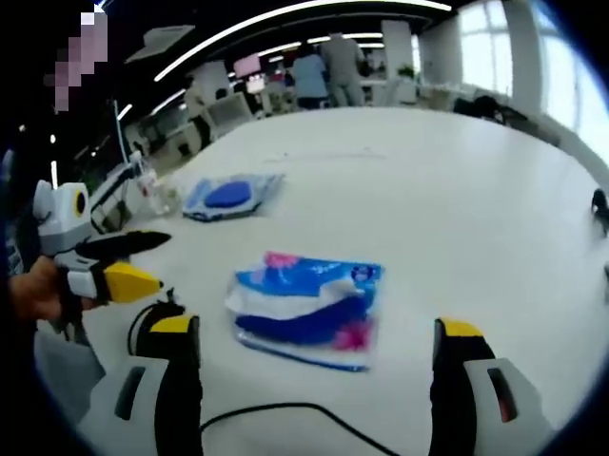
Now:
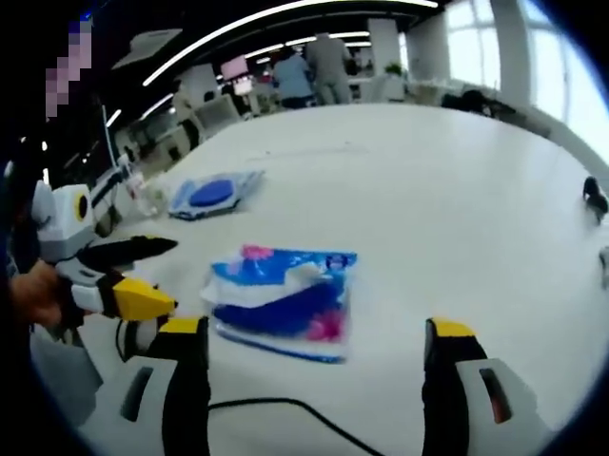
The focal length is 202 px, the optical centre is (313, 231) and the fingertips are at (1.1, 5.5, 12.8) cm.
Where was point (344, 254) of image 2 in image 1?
[369, 265]
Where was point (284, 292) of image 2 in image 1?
[317, 305]
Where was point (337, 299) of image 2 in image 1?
[366, 312]
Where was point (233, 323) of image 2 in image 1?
[256, 332]
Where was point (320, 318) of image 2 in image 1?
[346, 329]
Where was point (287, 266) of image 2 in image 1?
[317, 278]
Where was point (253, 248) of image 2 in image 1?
[278, 256]
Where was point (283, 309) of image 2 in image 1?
[312, 320]
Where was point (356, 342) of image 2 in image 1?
[381, 352]
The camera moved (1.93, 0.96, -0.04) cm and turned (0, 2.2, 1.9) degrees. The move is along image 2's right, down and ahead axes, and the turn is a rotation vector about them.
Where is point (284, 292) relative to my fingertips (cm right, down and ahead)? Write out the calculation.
Match in image 1: (317, 305)
Lens distortion: small
Corrected for the turn = (317, 305) rotated by (0, -2.2, -1.9) degrees = (312, 305)
Disparity in x = 312 - 284 = 28 px
Pixels from centre = 312 - 313 = -1 px
Depth = (focal length * move right - pixels from centre * move ahead) / disparity = (202 * 1.93 - (-1) * (-0.04)) / 28 = (389.86 - 0.04) / 28 = 389.82 / 28 = 13.9 cm
Right of the camera = (x - centre x) * depth / focal length = (284 - 313) * 13.9 / 202 = -2.0 cm
Down from the camera = (y - centre y) * depth / focal length = (292 - 231) * 13.9 / 202 = 4.2 cm
Offset = (right, down, depth) - fingertips = (-2.0, 4.2, 13.9) - (1.1, 5.5, 12.8) = (-3.1, -1.3, 1.1) cm
Between the fingers? maybe
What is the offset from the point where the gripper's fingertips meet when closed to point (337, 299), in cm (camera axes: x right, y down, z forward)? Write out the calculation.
Match in image 1: (366, 312)
Lens distortion: too large to triangulate
Depth: about 14.7 cm
Right of the camera: about 1.8 cm
Down from the camera: about 5.2 cm
Offset = (right, down, depth) - fingertips = (1.8, 5.2, 14.7) - (1.1, 5.5, 12.8) = (0.7, -0.3, 1.9) cm
Between the fingers? no
